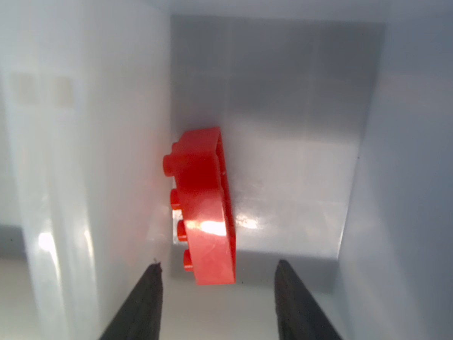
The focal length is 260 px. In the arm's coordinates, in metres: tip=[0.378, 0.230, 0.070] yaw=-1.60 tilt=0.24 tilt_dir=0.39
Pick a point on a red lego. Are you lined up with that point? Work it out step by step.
Red lego: pixel (204, 204)
Going straight down, the gripper lands at: (214, 245)
Gap right in the picture ~ -0.004 m
Gap up in the picture ~ 0.019 m
Picture right, in the arm's axes = (cos(yaw), sin(yaw)) = (cos(-1.60), sin(-1.60)) = (-0.029, -1.000)
Picture up, in the arm's axes = (-sin(yaw), cos(yaw)) = (1.000, -0.029)
Move = gap right * picture right + gap up * picture up = -0.004 * (-0.029, -1.000) + 0.019 * (1.000, -0.029) = (0.019, 0.003) m
New position = tip + move = (0.378, 0.230) + (0.019, 0.003) = (0.397, 0.233) m
Distance to move = sqrt(0.019**2 + 0.003**2) = 0.019 m
Lined up (within 0.02 m)? 0.019 < 0.02, so yes
